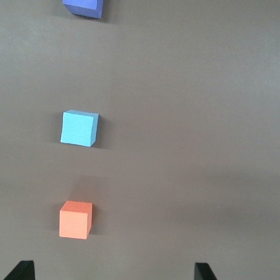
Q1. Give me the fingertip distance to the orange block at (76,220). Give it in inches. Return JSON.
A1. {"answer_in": 17.2}

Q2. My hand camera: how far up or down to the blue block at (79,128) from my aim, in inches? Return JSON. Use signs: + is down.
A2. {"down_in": -3.8}

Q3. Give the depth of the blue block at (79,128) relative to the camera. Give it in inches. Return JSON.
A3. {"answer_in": 20.6}

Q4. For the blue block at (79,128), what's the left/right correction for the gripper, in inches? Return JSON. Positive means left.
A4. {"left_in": 3.6}

